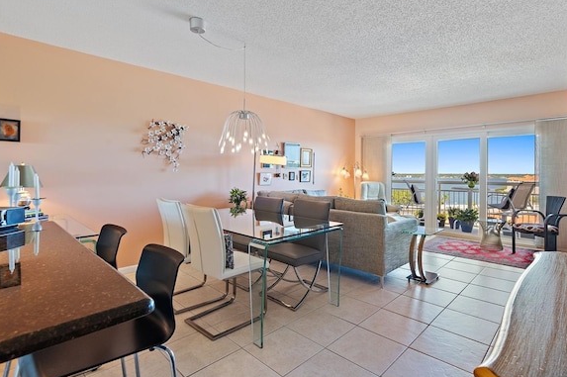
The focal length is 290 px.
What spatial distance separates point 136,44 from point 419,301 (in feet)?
13.1

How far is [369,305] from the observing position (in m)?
2.84

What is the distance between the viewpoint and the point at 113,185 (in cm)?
370

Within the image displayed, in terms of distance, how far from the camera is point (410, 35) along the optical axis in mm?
2882

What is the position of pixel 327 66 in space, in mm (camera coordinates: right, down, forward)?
(568, -1578, 3787)

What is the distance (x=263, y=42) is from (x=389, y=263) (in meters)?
2.77

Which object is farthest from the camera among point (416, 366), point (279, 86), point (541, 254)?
point (279, 86)

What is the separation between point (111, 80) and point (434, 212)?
20.4ft

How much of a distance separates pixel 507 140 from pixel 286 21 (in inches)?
196

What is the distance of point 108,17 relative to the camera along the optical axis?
8.73 ft

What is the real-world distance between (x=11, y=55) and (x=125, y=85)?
104 cm

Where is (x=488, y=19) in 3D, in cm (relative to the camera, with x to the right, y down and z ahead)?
(183, -151, 256)

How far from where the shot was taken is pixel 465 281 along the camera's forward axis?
3445mm

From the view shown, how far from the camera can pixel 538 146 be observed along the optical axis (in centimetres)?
482

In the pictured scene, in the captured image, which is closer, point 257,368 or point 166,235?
point 257,368

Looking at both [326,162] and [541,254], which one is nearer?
[541,254]

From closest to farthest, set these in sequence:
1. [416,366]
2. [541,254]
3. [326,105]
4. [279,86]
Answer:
[541,254]
[416,366]
[279,86]
[326,105]

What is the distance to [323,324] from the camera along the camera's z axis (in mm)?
2501

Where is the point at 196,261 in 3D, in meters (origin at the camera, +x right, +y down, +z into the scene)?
(-0.76, 0.64, 2.60)

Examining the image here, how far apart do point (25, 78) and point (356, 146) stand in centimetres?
624

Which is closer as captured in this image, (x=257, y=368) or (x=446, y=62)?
(x=257, y=368)

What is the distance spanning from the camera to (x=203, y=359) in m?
2.06

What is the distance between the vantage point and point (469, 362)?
1.99 m
